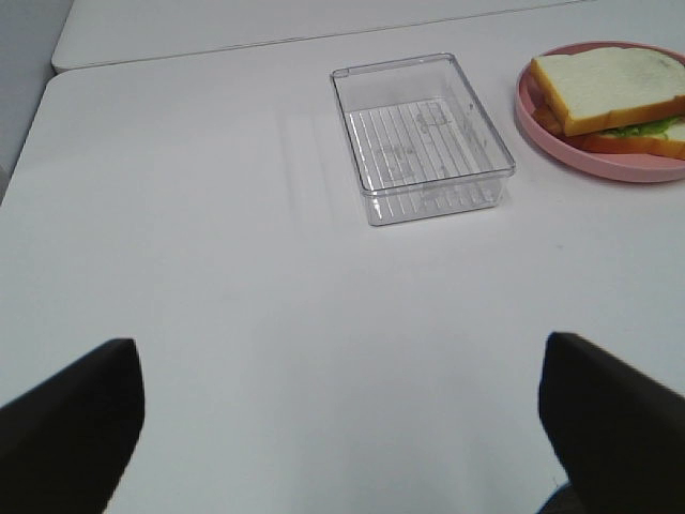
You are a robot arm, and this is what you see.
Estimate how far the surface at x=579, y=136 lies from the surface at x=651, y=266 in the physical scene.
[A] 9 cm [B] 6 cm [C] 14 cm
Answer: C
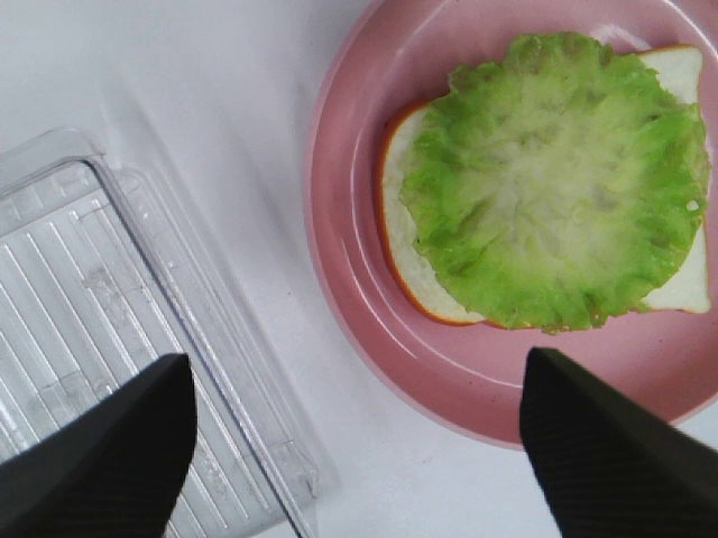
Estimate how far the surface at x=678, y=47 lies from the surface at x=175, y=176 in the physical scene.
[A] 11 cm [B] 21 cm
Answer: B
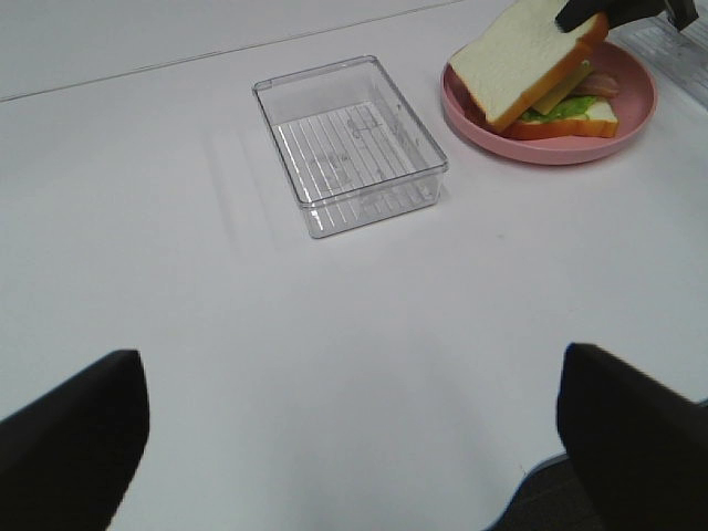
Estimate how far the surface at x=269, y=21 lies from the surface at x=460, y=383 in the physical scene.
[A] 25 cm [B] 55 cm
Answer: B
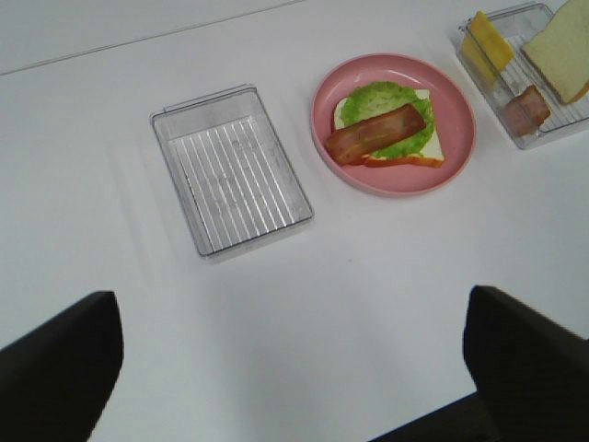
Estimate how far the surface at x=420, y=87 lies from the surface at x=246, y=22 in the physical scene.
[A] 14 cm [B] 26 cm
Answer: B
